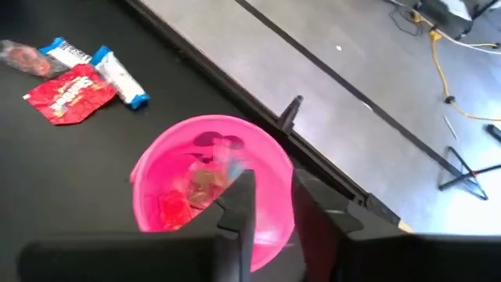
1. Tell me how far the end effector's fingertips are from the red candy @ (72, 95). Tell me briefly.
From the end effector fingertips to the red candy @ (72, 95) it is 33.2 centimetres.
